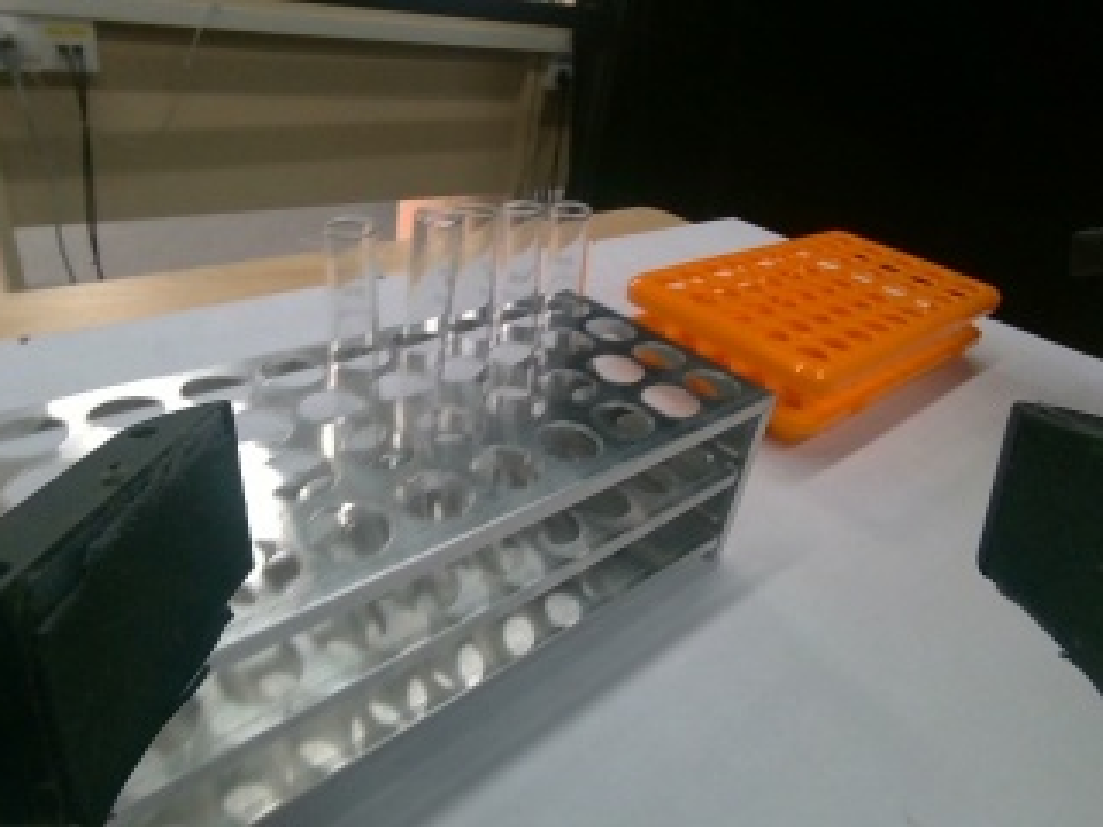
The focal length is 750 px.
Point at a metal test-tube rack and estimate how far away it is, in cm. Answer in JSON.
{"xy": [446, 546], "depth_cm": 17.1}
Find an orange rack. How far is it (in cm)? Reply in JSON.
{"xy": [825, 315], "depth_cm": 40.1}
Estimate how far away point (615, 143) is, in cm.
153.6
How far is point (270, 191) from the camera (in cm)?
160.2
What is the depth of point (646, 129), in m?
1.52
